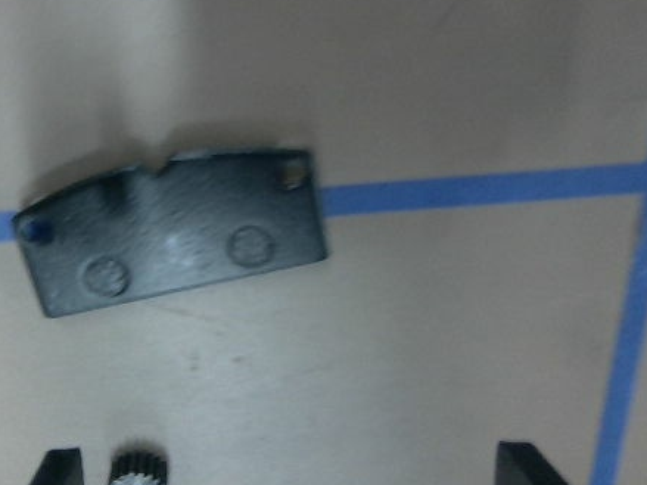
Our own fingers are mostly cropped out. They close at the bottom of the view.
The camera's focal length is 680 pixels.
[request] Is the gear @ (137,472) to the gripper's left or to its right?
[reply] left
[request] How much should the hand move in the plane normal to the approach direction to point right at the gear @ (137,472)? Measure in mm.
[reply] left: 45; down: 38
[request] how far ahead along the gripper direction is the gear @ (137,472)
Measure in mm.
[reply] 70
